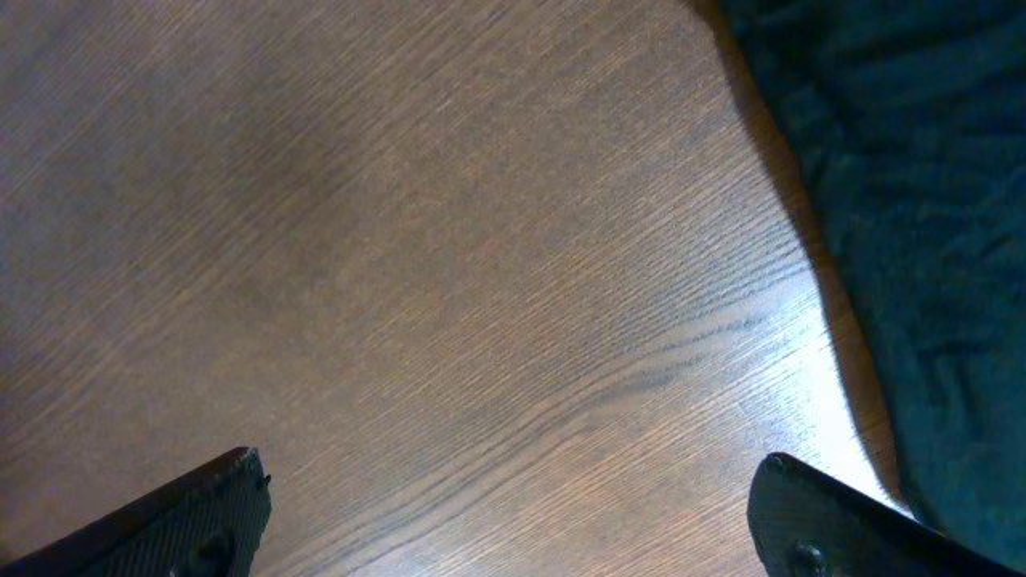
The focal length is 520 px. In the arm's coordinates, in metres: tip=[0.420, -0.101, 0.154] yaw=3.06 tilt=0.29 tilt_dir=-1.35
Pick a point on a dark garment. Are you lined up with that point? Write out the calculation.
Dark garment: pixel (892, 77)
Going straight down, the gripper lands at: (539, 305)
Offset right in the picture ≈ 0.137 m
Offset up in the picture ≈ 0.100 m
Picture right, in the arm's axes = (cos(yaw), sin(yaw)) = (cos(3.06), sin(3.06)) = (-0.997, 0.082)
Picture up, in the arm's axes = (-sin(yaw), cos(yaw)) = (-0.082, -0.997)
Move = offset right × picture right + offset up × picture up = 0.137 × (-0.997, 0.082) + 0.100 × (-0.082, -0.997) = (-0.145, -0.088) m
Target = tip + move = (0.420, -0.101) + (-0.145, -0.088) = (0.275, -0.189) m
Length of the move = √((-0.145)² + (-0.088)²) = 0.170 m
Lined up (within 0.02 m)? 0.170 ≥ 0.02, so no
